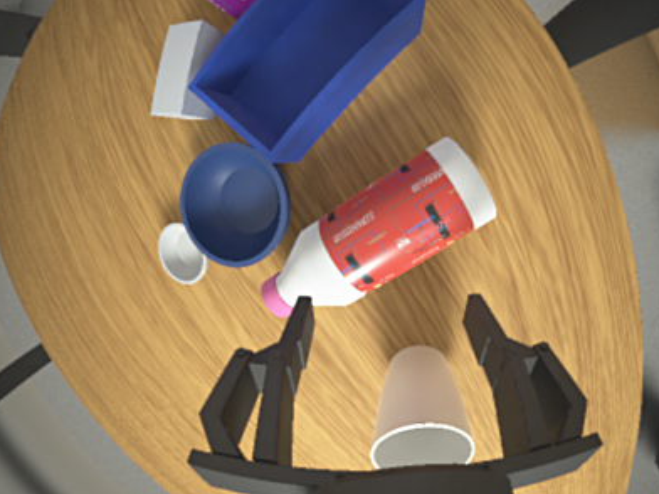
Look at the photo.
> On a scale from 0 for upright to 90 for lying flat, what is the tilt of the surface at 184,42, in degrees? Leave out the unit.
89
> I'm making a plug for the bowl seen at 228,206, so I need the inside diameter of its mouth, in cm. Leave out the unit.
7.9
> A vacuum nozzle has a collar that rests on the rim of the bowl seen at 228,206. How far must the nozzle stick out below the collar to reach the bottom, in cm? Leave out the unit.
3.0
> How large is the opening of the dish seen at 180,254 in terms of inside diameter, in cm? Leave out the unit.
4.9
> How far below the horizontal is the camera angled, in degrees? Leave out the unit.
70
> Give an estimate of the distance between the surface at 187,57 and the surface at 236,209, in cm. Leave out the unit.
12.2
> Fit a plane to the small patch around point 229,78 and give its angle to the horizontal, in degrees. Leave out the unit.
90
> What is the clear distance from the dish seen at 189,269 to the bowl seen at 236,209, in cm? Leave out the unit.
0.7
